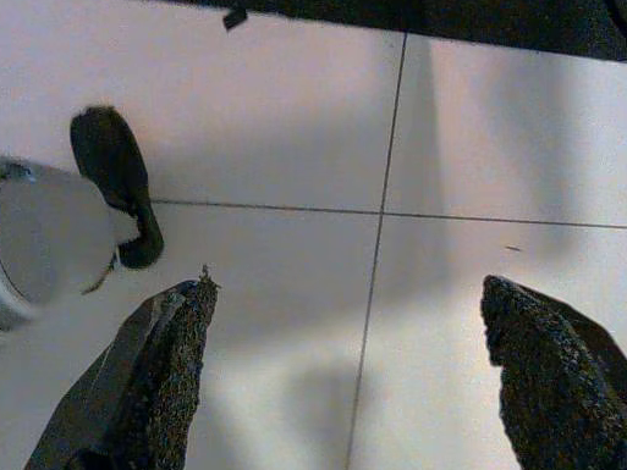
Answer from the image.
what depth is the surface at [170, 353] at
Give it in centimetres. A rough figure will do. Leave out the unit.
8
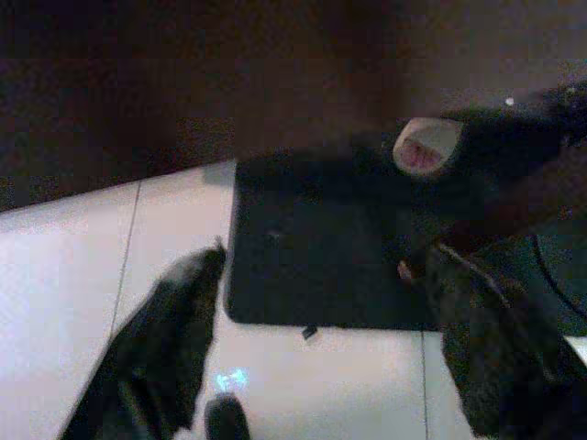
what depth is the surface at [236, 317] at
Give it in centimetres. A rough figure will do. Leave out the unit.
63
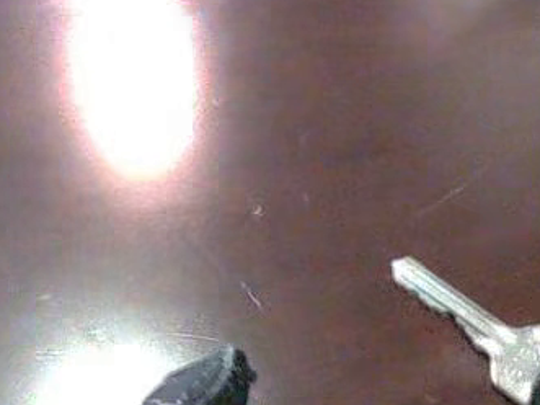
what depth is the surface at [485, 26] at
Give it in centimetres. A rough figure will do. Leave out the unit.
26
